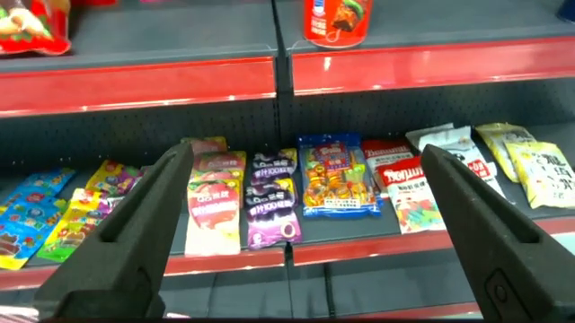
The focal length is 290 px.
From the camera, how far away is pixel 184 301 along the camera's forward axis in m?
0.898

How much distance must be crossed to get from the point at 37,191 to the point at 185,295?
0.495 m

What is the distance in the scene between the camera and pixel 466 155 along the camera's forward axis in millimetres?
680

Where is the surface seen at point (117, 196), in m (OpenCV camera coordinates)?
(-0.389, 0.068, 0.658)

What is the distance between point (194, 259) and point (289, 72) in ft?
1.462

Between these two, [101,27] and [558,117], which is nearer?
[101,27]

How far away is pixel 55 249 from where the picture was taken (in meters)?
0.585

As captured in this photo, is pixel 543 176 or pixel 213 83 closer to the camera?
pixel 213 83

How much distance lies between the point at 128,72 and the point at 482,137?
0.845 m

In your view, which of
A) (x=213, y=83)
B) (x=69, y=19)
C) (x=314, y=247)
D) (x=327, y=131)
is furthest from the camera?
(x=327, y=131)

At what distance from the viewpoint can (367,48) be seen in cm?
27.9

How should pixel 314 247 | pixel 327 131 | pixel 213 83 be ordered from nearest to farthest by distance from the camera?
pixel 213 83 → pixel 314 247 → pixel 327 131

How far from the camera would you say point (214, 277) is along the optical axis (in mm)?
938

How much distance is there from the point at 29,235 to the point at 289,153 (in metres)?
0.605

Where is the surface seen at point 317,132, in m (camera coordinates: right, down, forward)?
(0.076, -0.090, 0.759)

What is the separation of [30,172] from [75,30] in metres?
0.584

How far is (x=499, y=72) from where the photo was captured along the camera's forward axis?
29.8cm

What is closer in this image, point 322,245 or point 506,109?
point 322,245

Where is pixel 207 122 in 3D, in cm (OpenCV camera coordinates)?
(-19.3, -10.7, 69.9)

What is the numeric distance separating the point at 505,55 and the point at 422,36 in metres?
0.089

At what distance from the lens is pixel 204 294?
2.995ft

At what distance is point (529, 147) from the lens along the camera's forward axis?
73.3 cm

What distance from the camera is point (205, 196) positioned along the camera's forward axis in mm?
630
